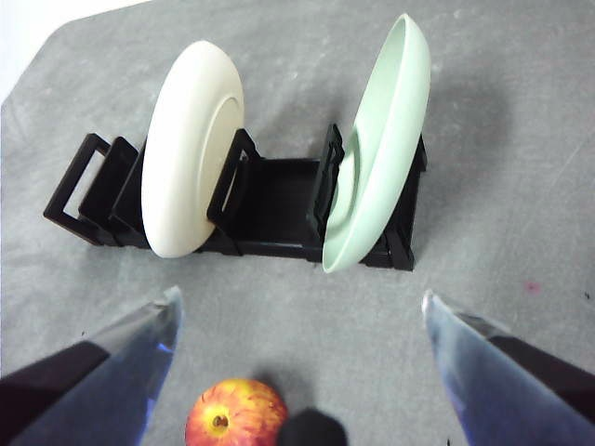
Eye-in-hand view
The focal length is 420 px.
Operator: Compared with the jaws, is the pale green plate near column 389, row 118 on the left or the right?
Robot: It's right for the pale green plate near column 389, row 118.
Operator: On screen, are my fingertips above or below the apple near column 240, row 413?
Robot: In the photo, the fingertips are above the apple near column 240, row 413.
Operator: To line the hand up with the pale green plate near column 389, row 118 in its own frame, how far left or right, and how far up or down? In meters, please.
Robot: Go 0.048 m right and 0.041 m up.
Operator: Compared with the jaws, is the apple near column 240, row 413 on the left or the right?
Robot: It's left for the apple near column 240, row 413.
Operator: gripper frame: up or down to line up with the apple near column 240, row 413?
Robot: Shift down.
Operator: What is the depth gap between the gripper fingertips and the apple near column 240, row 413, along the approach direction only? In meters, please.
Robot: 0.112 m or so.
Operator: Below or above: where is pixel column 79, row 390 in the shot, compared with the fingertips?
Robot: In the shot, pixel column 79, row 390 is below the fingertips.
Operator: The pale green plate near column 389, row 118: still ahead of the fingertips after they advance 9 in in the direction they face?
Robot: no
